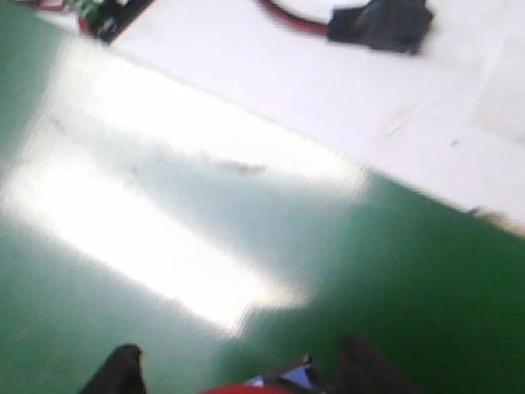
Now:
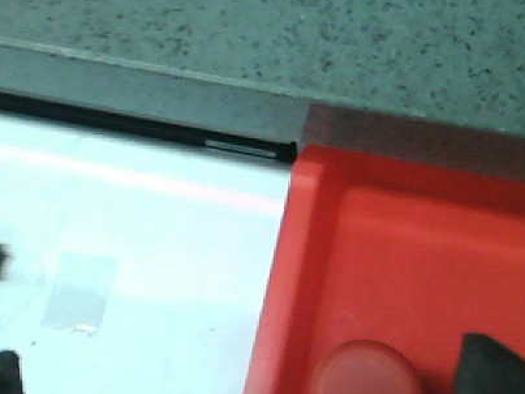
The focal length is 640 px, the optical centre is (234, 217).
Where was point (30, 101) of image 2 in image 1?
out of view
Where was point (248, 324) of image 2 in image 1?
out of view
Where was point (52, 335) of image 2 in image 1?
[483, 137]
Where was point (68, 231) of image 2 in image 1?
[513, 13]
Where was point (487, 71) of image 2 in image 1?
out of view
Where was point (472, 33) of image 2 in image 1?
out of view
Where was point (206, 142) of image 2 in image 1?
out of view
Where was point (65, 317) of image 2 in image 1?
[502, 119]
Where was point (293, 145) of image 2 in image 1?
out of view
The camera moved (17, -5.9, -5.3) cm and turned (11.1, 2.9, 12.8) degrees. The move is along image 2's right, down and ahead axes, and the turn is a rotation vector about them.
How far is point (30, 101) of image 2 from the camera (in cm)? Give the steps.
In image 1: out of view, so can't triangulate
Depth ≈ 35.7 cm
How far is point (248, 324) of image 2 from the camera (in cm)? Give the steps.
In image 1: out of view, so can't triangulate
Depth ≈ 30.7 cm
